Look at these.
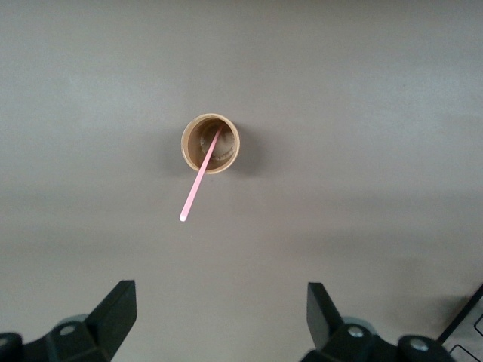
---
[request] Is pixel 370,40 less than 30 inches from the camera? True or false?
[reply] true
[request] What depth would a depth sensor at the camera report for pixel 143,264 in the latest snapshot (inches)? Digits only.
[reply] 22
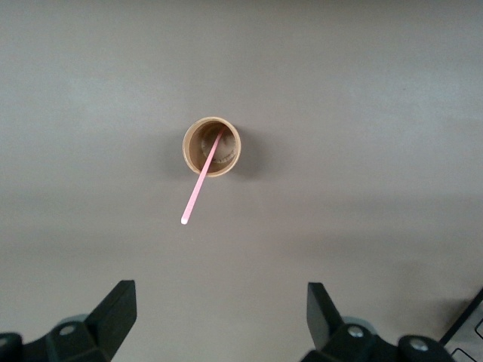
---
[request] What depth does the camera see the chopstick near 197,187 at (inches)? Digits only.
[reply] 15
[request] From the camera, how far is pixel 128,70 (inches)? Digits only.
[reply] 20
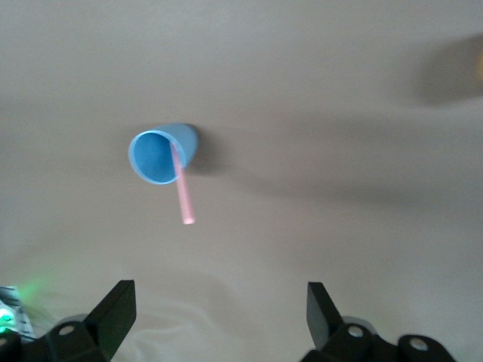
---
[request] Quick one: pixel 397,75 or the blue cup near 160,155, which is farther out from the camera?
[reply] blue cup near 160,155
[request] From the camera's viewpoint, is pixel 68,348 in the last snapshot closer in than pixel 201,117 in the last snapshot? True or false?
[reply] true
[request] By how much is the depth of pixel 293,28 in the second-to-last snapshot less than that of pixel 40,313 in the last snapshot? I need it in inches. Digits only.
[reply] 10
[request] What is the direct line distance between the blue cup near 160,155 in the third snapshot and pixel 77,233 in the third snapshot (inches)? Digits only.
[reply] 12
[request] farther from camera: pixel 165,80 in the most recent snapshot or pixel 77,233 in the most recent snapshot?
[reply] pixel 77,233 in the most recent snapshot
